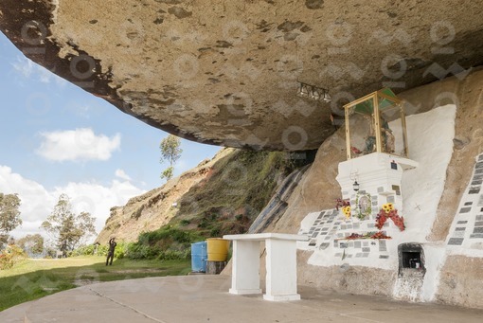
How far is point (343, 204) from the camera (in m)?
7.102
